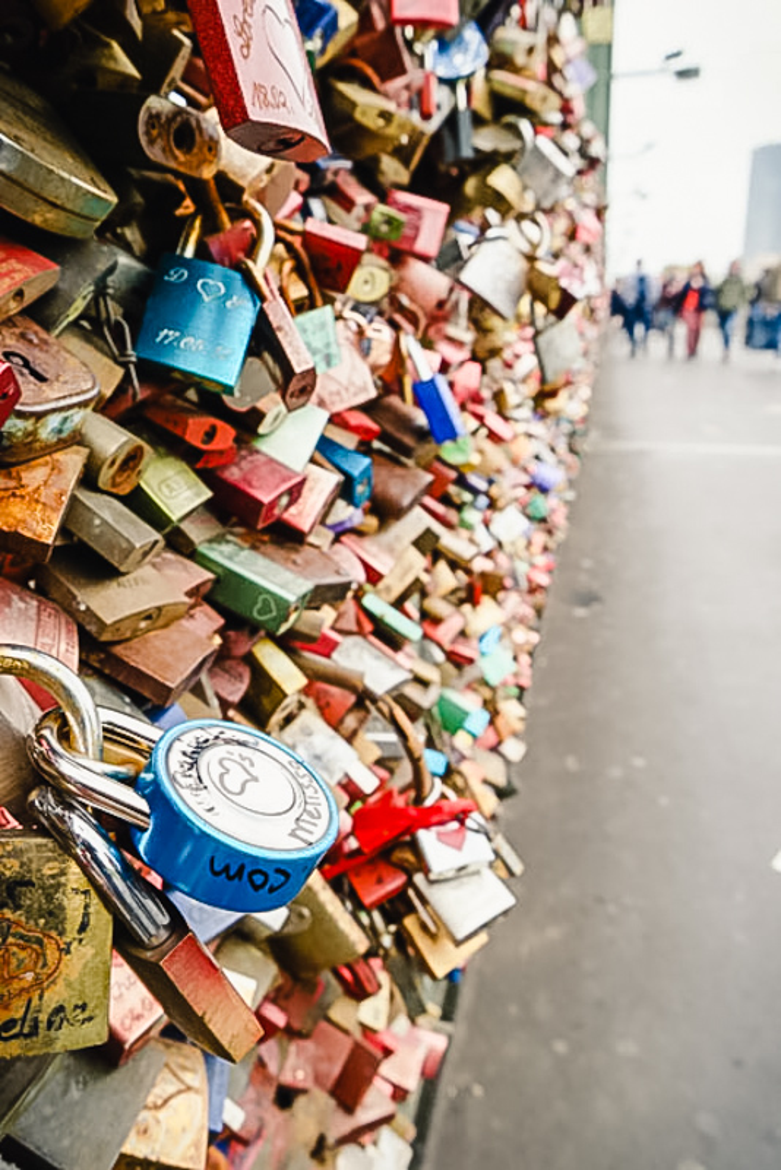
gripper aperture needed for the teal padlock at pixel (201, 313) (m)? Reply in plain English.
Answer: The real width of the teal padlock at pixel (201, 313) is roughly 0.036 m.
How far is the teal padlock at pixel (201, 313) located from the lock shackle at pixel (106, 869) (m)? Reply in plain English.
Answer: The teal padlock at pixel (201, 313) and the lock shackle at pixel (106, 869) are 0.212 m apart.
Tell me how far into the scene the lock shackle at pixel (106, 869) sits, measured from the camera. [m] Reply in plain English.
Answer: Measured from the camera, the lock shackle at pixel (106, 869) is 0.262 m away.
